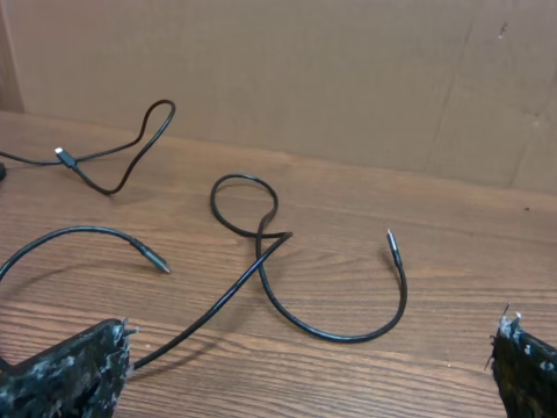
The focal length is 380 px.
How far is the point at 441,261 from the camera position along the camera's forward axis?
0.401 metres

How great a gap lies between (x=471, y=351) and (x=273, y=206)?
27.1cm

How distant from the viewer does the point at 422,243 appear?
0.430 m

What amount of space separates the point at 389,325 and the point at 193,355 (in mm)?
161

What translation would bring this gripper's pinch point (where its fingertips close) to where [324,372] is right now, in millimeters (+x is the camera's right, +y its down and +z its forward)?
(26, 87, 182)

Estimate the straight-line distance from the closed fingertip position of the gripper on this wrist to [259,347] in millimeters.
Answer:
212

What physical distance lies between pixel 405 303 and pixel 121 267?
10.41 inches

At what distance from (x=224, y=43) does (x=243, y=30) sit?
3.3cm

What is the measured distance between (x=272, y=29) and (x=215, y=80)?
4.54 inches

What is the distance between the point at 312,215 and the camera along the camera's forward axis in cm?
46.2

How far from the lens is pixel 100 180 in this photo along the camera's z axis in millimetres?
493

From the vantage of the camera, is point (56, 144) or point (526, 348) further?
point (56, 144)

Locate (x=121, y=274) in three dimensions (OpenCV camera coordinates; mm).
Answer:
(-139, 59, 352)

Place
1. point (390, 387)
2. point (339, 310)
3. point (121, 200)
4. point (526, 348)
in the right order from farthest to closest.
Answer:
point (121, 200) > point (339, 310) > point (390, 387) > point (526, 348)

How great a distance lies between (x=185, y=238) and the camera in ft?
1.328

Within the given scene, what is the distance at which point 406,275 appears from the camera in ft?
1.241

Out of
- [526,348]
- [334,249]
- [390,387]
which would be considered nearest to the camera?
[526,348]

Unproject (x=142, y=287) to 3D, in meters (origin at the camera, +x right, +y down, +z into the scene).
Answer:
(-0.117, 0.068, 0.341)

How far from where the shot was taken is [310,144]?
612mm

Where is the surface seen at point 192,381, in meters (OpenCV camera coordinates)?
(-0.059, 0.119, 0.266)

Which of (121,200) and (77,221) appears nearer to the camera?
(77,221)

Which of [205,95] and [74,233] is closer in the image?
[74,233]

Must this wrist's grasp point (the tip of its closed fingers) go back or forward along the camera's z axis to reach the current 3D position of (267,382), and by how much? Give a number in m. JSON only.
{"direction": "forward", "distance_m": 0.173}

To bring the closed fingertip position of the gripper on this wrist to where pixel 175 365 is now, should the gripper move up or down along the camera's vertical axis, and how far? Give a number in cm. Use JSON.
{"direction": "down", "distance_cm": 7.7}

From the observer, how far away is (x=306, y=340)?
0.300m

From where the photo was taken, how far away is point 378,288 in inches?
14.10

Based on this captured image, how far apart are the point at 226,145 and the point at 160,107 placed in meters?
0.118
